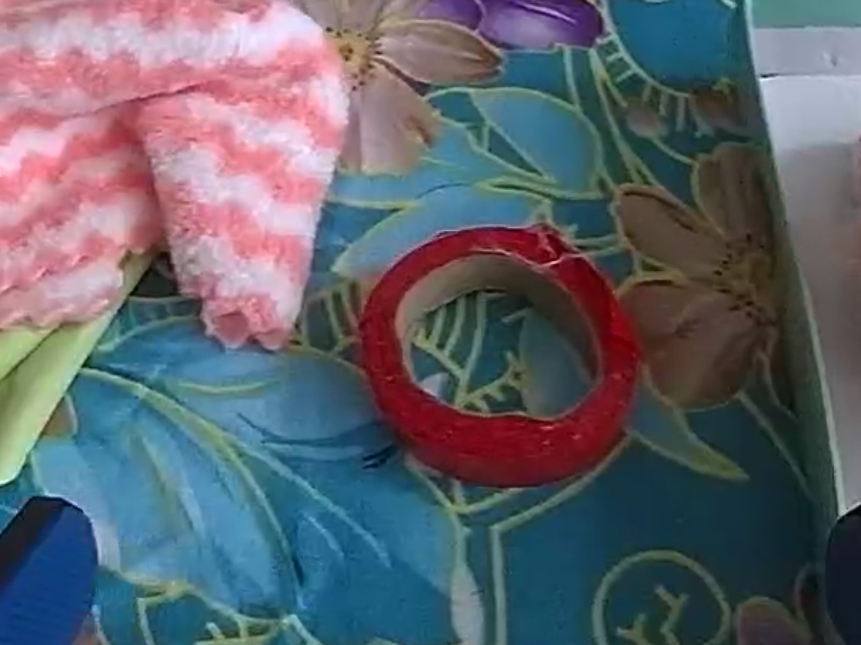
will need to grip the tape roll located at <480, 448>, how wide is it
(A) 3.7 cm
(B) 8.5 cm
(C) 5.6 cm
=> C
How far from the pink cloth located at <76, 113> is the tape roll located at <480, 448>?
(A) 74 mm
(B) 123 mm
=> B
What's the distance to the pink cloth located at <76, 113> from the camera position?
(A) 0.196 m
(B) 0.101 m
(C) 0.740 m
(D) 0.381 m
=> A
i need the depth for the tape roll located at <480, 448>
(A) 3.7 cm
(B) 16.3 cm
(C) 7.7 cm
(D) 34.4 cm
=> B
